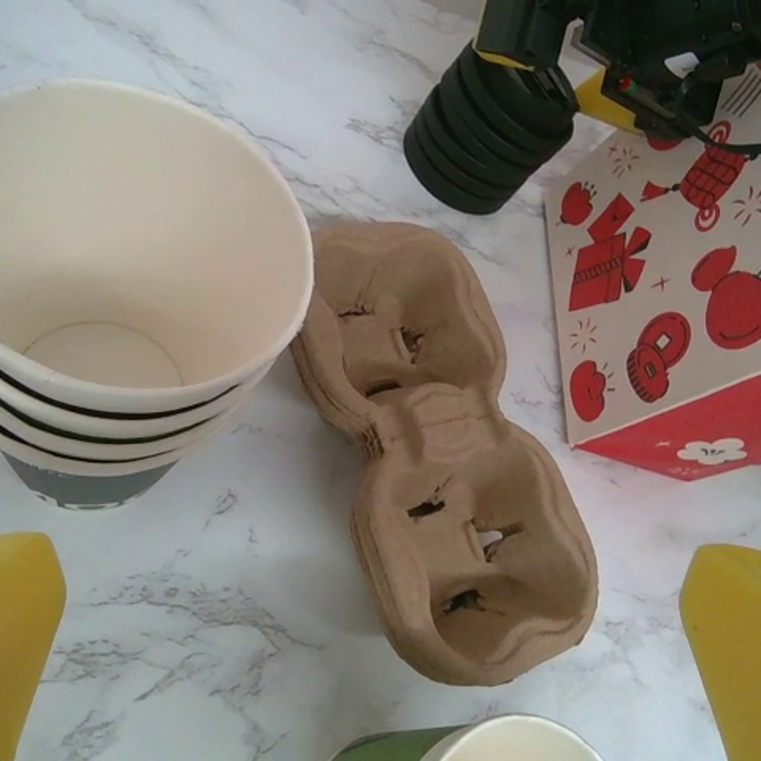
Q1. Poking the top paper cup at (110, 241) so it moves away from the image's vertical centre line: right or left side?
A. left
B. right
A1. B.

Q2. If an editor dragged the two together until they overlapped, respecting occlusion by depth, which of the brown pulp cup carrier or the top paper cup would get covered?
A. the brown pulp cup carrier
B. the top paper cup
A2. A.

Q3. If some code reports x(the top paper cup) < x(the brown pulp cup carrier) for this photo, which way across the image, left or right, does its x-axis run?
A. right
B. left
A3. A.

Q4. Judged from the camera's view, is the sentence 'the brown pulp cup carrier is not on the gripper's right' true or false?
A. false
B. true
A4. A.

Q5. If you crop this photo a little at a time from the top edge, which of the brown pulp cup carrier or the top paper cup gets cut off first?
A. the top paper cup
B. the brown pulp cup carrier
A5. A.

